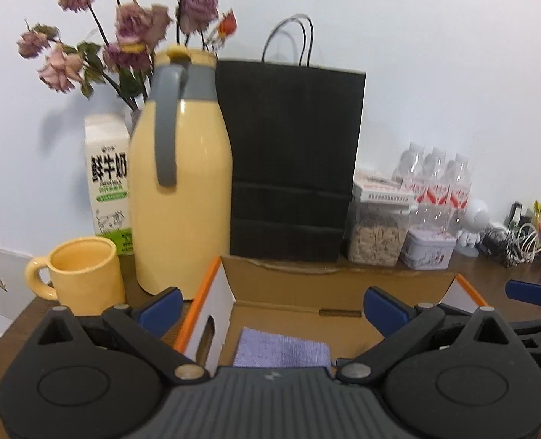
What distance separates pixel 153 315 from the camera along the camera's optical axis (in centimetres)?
10.8

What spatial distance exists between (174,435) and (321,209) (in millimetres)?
441

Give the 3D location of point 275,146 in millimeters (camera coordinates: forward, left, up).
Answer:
(439, -7, 115)

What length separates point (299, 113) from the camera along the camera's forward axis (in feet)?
1.37

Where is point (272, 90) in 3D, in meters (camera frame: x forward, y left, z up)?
(0.411, -0.002, 0.201)

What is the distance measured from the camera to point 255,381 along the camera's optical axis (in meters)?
0.06

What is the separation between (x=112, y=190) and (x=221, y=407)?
42.7cm

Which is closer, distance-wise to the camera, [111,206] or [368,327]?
[368,327]

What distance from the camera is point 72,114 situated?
0.50 m

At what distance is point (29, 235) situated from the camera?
0.60m

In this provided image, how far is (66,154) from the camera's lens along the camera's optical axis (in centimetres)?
53.0

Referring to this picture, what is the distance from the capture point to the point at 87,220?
587mm

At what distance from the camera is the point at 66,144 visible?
52.2 centimetres

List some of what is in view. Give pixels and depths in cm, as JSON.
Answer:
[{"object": "yellow thermos jug", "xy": [179, 177], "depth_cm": 29.6}, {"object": "yellow mug", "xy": [84, 275], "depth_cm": 25.9}, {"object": "open cardboard box", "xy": [336, 288], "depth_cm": 34.5}, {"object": "milk carton", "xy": [107, 177], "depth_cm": 38.2}, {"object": "folded purple cloth", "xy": [280, 349], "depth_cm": 27.6}, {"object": "black paper bag", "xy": [290, 163], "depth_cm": 44.5}]

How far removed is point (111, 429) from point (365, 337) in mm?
331

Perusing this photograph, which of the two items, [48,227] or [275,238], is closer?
[275,238]

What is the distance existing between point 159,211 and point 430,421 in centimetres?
31.5

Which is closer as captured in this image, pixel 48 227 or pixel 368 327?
pixel 368 327
